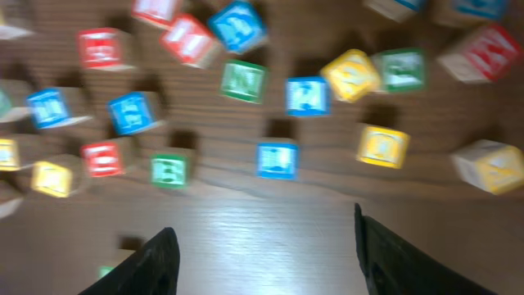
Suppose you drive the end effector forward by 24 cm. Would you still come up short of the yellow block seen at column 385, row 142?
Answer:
Nope.
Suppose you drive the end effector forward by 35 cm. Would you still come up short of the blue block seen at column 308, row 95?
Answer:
Nope.
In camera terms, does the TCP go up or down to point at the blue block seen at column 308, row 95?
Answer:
Up from the camera's view.
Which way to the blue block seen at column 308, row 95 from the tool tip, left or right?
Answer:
It's right for the blue block seen at column 308, row 95.
